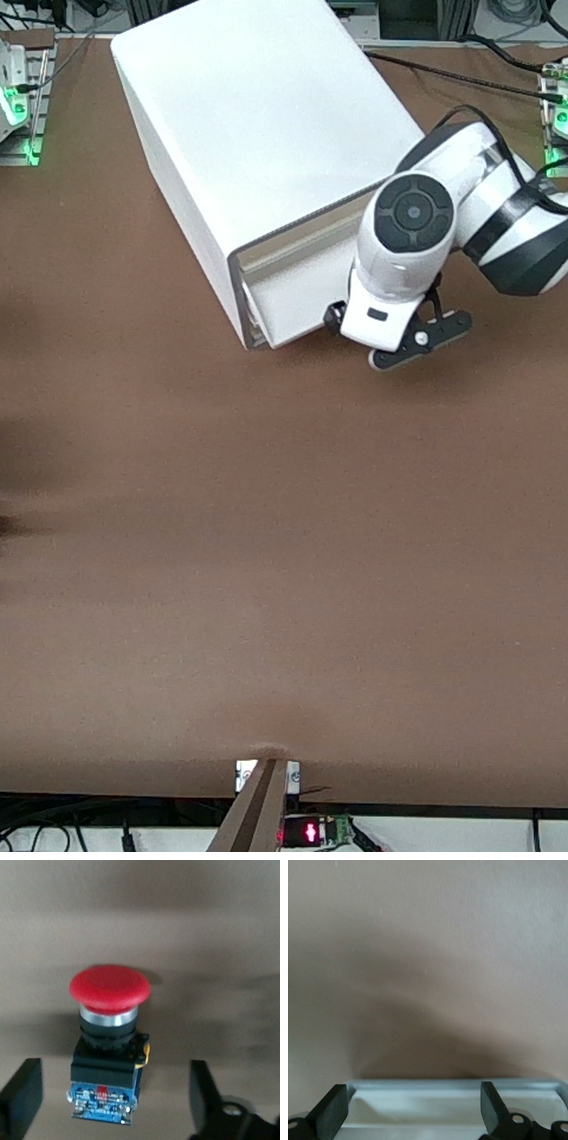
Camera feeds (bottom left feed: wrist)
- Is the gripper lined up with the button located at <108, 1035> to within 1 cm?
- no
